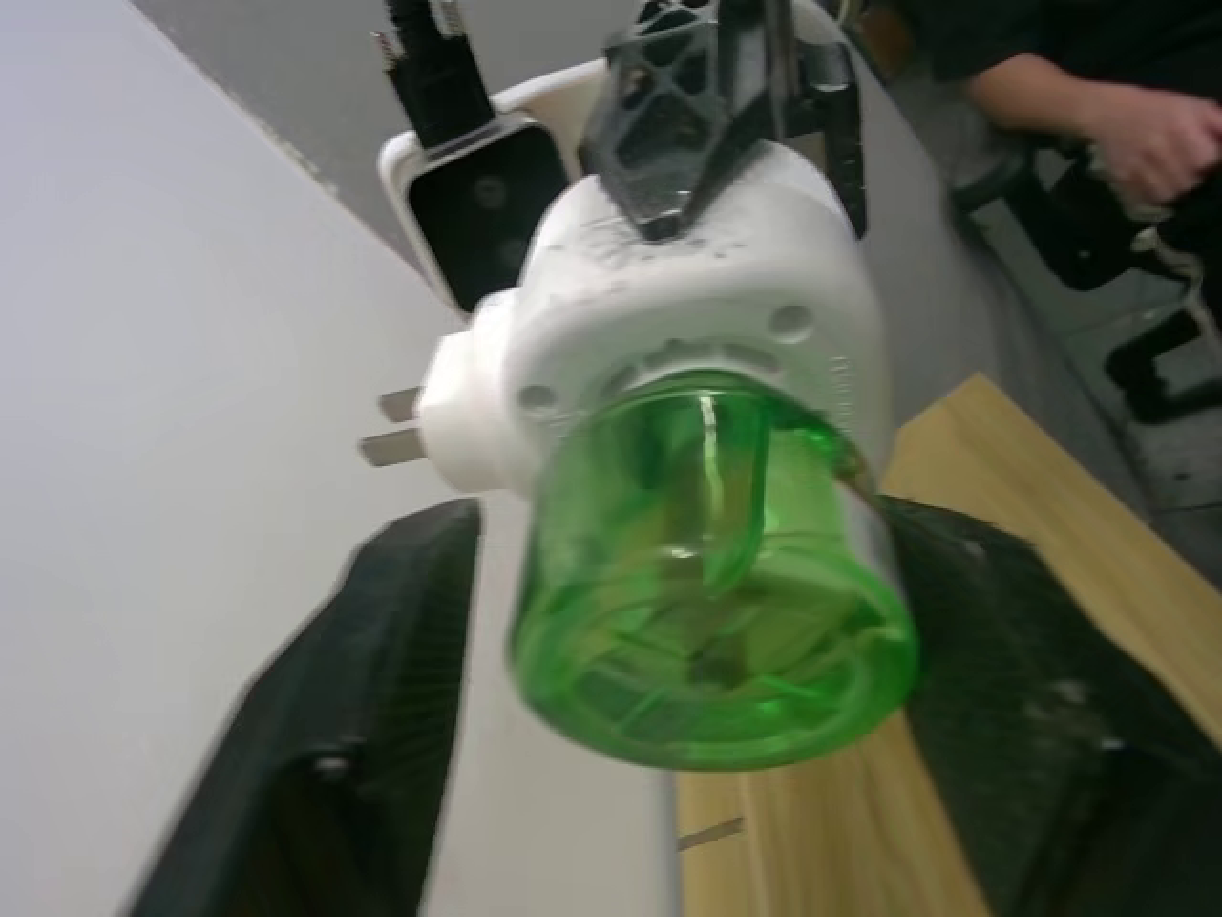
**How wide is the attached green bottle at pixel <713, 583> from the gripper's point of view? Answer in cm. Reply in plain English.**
The attached green bottle at pixel <713, 583> measures 3.7cm across.

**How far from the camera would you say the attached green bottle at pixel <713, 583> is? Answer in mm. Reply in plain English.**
Looking through the camera, the attached green bottle at pixel <713, 583> is about 73mm away.

